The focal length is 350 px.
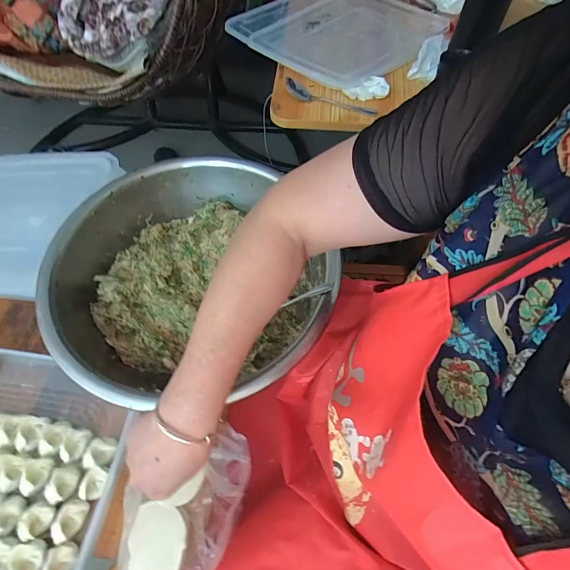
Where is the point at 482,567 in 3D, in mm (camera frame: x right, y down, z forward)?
(113, 162, 199)

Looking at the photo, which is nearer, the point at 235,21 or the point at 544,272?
the point at 544,272

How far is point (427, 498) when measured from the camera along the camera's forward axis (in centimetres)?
20.9

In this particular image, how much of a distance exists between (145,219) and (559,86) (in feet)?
1.868

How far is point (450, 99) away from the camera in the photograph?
0.208 metres

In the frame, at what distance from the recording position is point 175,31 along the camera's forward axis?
0.703m

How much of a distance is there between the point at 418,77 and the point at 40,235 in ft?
2.308

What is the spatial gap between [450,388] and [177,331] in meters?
0.381

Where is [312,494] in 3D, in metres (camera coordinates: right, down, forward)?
(0.036, 0.275, 0.454)

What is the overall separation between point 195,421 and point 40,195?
52.1 cm

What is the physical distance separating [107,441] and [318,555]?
300 millimetres

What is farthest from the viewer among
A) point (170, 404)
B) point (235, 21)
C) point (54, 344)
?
point (235, 21)

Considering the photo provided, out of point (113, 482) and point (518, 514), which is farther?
point (113, 482)

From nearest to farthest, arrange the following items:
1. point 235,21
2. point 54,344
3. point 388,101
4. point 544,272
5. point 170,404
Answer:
point 544,272
point 170,404
point 54,344
point 388,101
point 235,21

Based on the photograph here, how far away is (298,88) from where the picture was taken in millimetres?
571

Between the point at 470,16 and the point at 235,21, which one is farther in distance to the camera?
the point at 235,21

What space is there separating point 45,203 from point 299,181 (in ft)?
1.682

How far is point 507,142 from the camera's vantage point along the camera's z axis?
0.190 metres

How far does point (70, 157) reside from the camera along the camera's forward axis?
592 millimetres

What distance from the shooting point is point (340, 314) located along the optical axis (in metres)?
0.561

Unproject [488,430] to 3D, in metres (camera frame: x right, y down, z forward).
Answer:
(0.122, 0.087, 0.207)

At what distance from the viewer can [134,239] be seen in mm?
592

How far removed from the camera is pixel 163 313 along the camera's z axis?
50.9 centimetres
